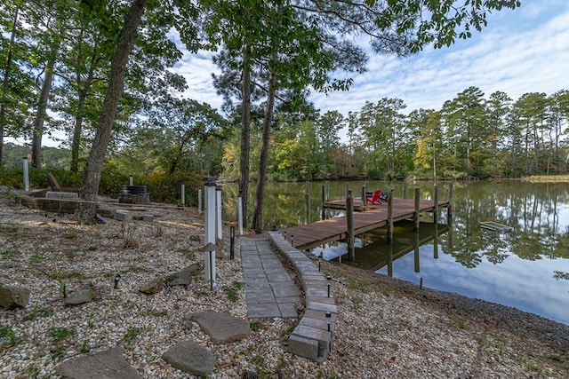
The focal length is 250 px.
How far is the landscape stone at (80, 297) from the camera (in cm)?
200.6
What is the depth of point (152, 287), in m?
2.329
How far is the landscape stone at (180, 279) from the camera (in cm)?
258.4
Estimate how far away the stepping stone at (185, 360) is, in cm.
157.6
